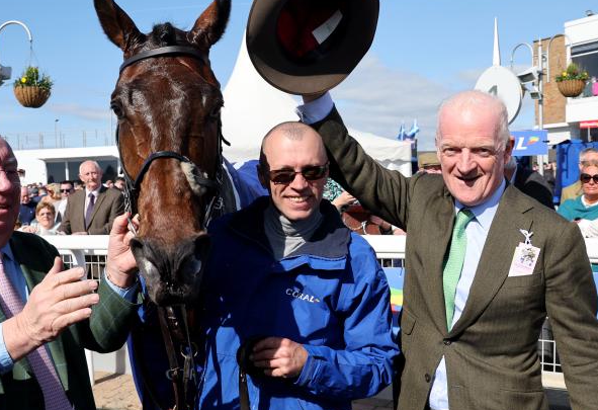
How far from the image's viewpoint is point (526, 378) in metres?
2.06

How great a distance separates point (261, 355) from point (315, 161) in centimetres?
66

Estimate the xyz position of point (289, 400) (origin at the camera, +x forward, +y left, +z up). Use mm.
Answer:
(2054, 30, -640)

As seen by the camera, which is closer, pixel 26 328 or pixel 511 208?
pixel 26 328

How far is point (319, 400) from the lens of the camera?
2081 mm

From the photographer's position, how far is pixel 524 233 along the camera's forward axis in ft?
6.74

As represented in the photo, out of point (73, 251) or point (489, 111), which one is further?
point (73, 251)

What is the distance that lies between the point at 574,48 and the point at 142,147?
34603 mm

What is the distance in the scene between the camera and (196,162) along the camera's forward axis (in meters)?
2.33

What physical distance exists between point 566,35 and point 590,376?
3485 centimetres

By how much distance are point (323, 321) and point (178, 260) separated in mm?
555

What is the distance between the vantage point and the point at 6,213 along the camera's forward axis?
78.4 inches

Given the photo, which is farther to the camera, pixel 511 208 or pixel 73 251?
pixel 73 251

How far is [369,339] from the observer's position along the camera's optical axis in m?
2.15

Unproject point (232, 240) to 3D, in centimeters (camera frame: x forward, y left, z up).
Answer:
(224, 24, -13)

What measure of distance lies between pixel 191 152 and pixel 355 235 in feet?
2.18

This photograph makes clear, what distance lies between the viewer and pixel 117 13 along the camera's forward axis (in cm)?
279

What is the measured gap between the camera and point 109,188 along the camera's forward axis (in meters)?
8.34

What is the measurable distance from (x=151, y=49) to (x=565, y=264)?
69.6 inches

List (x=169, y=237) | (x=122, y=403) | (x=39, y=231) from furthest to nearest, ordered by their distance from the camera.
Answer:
1. (x=39, y=231)
2. (x=122, y=403)
3. (x=169, y=237)

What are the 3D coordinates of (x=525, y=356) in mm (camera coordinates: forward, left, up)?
(2082, -745, -500)

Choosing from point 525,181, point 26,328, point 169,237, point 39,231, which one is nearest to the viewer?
point 26,328

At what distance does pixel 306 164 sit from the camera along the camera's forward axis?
6.93ft
